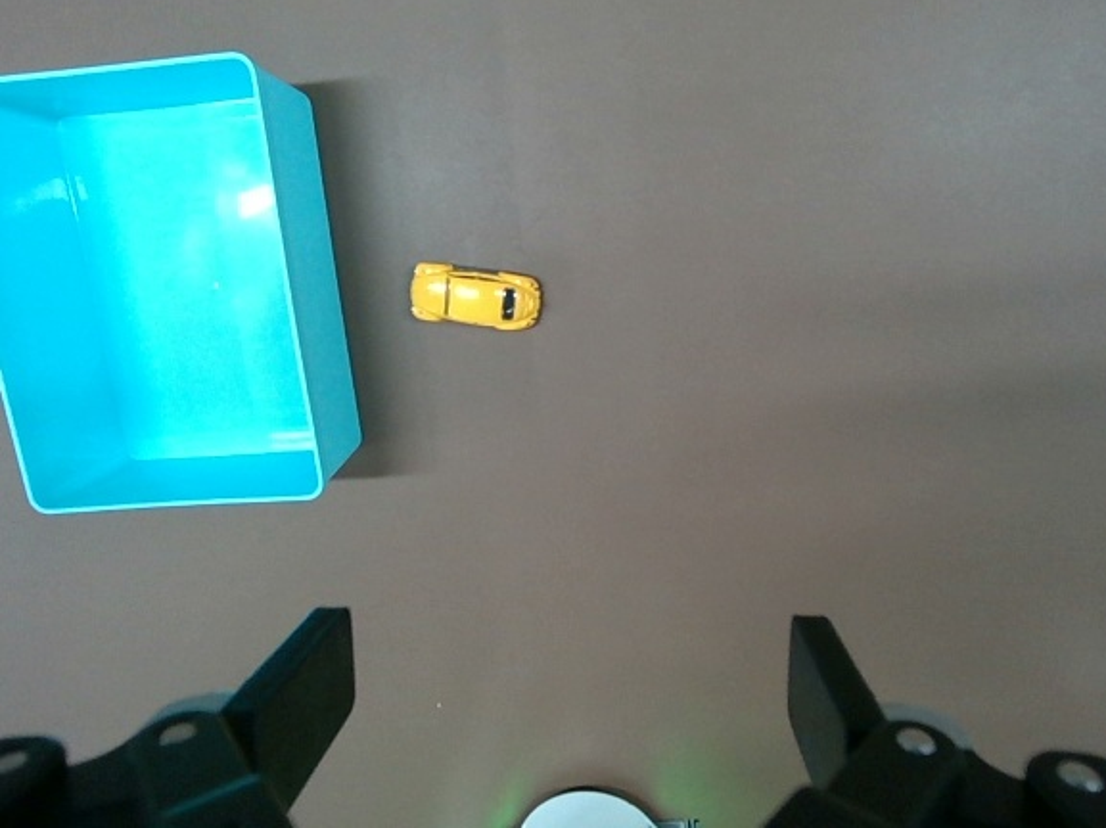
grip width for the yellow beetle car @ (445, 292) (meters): 0.046
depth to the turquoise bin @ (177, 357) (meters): 0.640
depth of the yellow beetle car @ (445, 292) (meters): 0.596
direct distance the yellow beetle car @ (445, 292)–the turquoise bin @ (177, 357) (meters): 0.253
